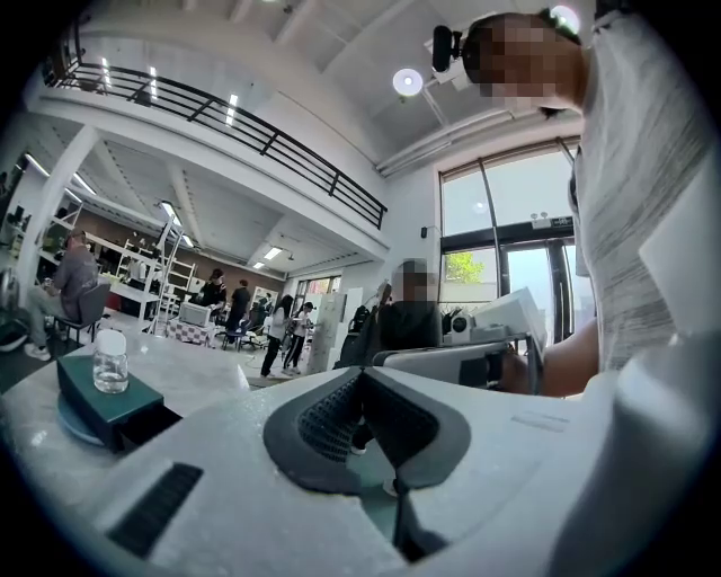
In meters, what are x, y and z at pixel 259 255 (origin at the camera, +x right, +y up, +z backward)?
(-2.898, 0.865, -4.496)

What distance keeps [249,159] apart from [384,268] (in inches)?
112.34

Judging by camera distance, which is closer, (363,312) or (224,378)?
(224,378)

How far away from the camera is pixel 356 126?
304.3 cm

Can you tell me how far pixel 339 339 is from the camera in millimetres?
3089

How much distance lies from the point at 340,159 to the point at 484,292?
364.3cm

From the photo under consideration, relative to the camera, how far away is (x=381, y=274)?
3.38 meters

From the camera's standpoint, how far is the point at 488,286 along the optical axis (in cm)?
215.7

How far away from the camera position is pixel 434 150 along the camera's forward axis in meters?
2.83

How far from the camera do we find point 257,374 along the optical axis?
101.51 inches

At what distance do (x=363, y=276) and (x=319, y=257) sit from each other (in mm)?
1664

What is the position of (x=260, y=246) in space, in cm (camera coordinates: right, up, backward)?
(-254.8, 100.2, -398.4)

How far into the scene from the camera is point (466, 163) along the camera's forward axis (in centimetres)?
276.6

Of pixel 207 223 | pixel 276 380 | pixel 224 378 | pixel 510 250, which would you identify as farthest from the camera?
pixel 207 223

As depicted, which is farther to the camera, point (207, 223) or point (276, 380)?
point (207, 223)

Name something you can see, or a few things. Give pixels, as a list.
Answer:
- box (94,394)

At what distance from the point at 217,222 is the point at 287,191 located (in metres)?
2.54

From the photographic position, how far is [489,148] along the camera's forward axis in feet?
7.43
